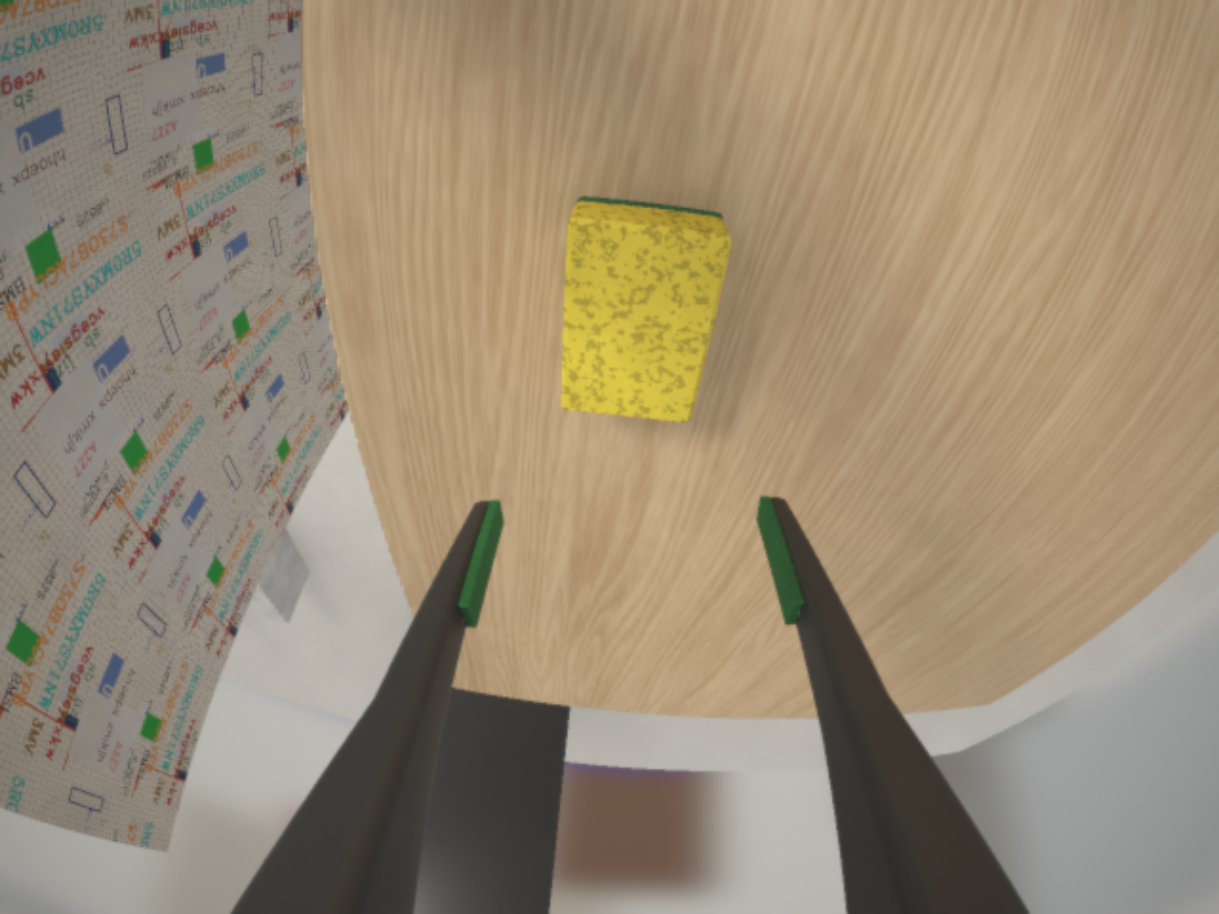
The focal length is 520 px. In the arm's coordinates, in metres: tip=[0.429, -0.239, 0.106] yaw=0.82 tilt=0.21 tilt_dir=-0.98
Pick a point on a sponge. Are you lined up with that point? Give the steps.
Sponge: pixel (639, 305)
Where the gripper would land: (639, 293)
Gap right in the image ≈ 0.000 m
Gap up in the image ≈ -0.006 m
Image right, in the arm's axes = (cos(yaw), sin(yaw)) = (cos(0.82), sin(0.82)) = (0.682, 0.731)
Image up, in the arm's axes = (-sin(yaw), cos(yaw)) = (-0.731, 0.682)
Move = gap right * image right + gap up * image up = 0.000 * (0.682, 0.731) + (-0.006) * (-0.731, 0.682) = (0.004, -0.004) m
Goal = tip + move = (0.429, -0.239) + (0.004, -0.004) = (0.433, -0.243) m
Length of the move = sqrt(0.004^2 + (-0.004)^2) = 0.006 m
Lined up (within 0.02 m)? 0.006 < 0.02, so yes
